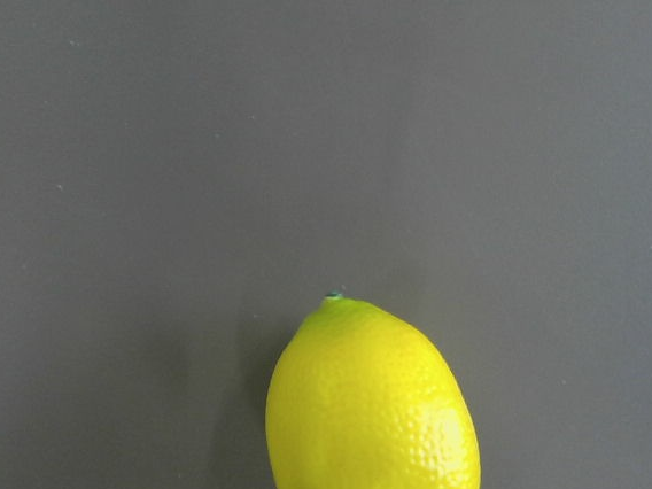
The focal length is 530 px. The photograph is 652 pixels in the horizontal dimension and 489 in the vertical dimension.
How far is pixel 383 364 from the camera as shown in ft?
0.520

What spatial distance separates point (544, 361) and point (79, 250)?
190 millimetres

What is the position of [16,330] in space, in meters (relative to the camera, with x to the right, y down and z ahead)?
(-0.124, 0.034, 0.216)

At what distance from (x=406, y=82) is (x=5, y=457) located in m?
0.220

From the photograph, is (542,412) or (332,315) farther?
(542,412)

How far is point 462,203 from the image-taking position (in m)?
0.212

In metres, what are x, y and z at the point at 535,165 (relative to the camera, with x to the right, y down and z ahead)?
(0.083, -0.031, 0.211)

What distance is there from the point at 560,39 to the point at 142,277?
19.2 cm

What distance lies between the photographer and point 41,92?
0.220 meters

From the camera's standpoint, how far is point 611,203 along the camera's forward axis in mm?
209

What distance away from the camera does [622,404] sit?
8.09 inches

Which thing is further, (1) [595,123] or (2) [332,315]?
(1) [595,123]

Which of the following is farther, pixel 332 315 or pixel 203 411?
pixel 203 411

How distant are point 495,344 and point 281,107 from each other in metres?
0.127

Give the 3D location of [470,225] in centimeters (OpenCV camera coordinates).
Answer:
(5.7, -0.7, 21.1)

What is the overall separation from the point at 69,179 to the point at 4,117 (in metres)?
0.037

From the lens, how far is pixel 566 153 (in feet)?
0.692

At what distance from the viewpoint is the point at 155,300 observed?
214mm

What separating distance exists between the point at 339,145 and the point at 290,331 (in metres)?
0.077

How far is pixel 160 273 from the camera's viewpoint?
0.705 feet

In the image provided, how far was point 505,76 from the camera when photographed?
213 mm
